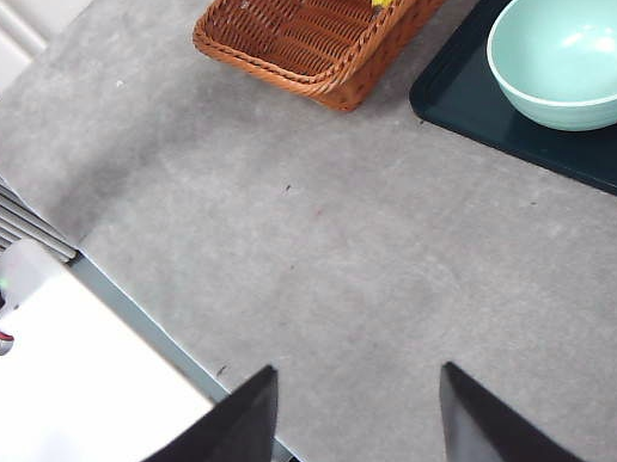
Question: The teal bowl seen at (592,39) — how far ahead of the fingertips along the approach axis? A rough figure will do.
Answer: 32 cm forward.

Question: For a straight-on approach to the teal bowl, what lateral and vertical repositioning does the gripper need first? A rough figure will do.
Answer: That's 17 cm right and 7 cm up.

